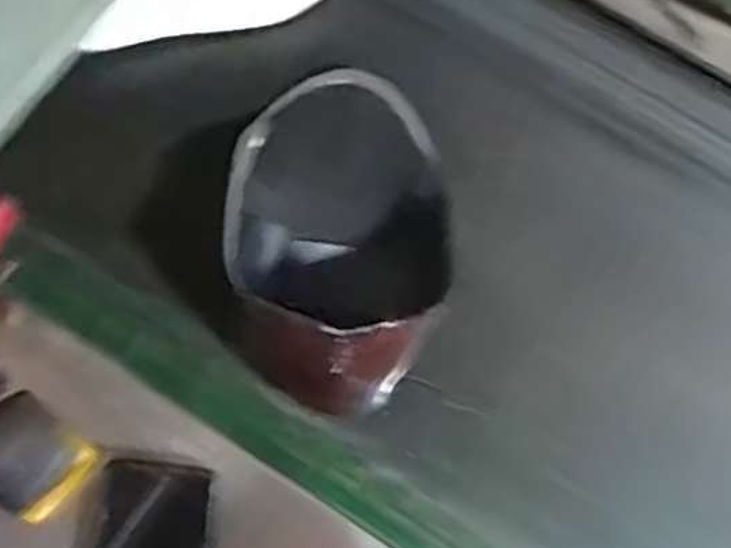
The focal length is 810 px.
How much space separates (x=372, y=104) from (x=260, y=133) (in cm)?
9.6

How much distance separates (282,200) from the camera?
63.2cm

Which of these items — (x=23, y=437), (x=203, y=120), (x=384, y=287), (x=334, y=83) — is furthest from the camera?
(x=203, y=120)

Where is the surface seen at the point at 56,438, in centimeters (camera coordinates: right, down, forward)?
(-19.9, 10.6, 50.6)

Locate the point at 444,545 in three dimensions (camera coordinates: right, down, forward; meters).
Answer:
(0.058, 0.205, 0.624)

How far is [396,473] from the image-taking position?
2.036 ft

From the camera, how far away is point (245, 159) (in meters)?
0.62

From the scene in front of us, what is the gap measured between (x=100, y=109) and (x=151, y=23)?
9.5cm

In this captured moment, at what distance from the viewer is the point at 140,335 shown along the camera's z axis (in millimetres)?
625

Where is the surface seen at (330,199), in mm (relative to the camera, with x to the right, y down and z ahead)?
(-30, -61, 656)

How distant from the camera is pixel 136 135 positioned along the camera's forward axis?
75.4cm

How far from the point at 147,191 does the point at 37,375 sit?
0.27 m

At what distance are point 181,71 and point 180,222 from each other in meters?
0.16

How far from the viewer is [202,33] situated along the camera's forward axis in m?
0.71

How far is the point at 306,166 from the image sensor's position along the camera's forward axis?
0.64 m

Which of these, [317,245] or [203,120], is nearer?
[317,245]

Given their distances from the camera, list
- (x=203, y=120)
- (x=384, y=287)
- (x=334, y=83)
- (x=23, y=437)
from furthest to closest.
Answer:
1. (x=203, y=120)
2. (x=334, y=83)
3. (x=384, y=287)
4. (x=23, y=437)

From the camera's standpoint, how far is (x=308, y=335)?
514 mm

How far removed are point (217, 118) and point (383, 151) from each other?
0.660 feet

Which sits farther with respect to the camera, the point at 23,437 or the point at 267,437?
the point at 267,437

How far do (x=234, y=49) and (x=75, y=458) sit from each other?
0.41m

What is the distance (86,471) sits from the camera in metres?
0.53
